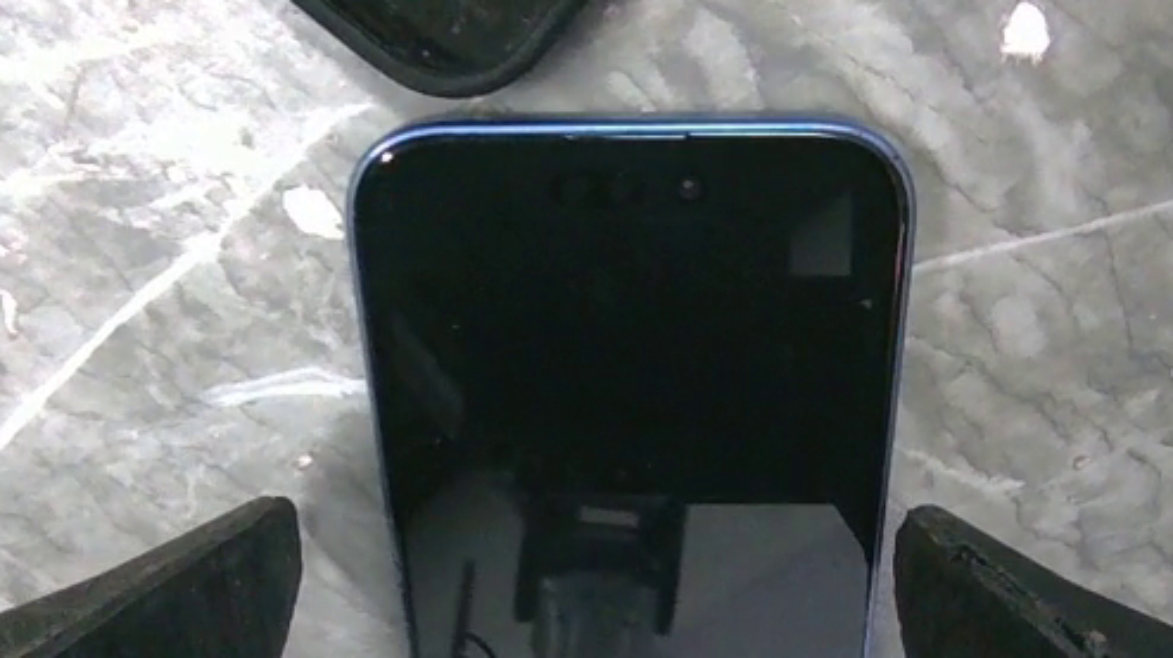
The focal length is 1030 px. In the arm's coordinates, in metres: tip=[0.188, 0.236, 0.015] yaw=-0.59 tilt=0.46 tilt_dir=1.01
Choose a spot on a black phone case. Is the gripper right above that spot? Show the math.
Black phone case: at (426, 79)
Where the gripper would land: (597, 518)
Offset right in the picture ~ -0.019 m
Offset up in the picture ~ 0.062 m
Picture right, in the arm's axes = (cos(yaw), sin(yaw)) = (cos(-0.59), sin(-0.59)) = (0.831, -0.556)
Picture up, in the arm's axes = (-sin(yaw), cos(yaw)) = (0.556, 0.831)
Move = offset right * picture right + offset up * picture up = -0.019 * (0.831, -0.556) + 0.062 * (0.556, 0.831) = (0.019, 0.062) m
New position = tip + move = (0.188, 0.236) + (0.019, 0.062) = (0.207, 0.298) m
Length of the move = sqrt(0.019**2 + 0.062**2) = 0.065 m
Lined up (within 0.02 m)? 0.065 >= 0.02, so no
